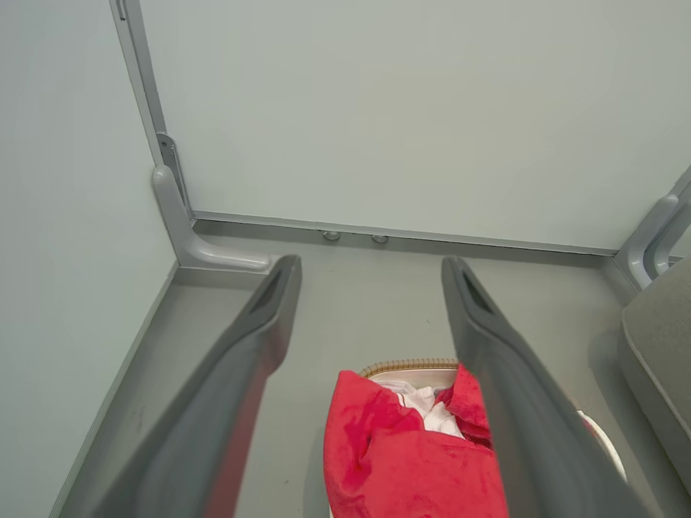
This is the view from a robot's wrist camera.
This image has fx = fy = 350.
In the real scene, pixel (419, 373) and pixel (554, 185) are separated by 454 mm, point to point.
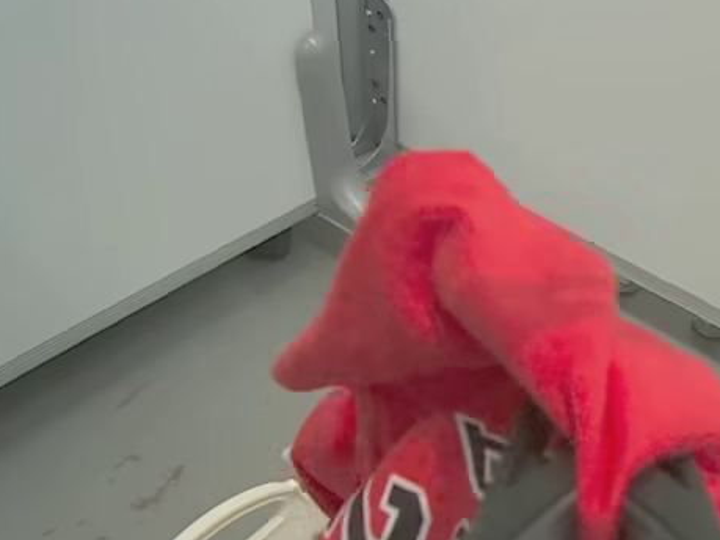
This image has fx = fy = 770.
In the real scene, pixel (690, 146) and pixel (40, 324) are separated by 529 mm, point to point.
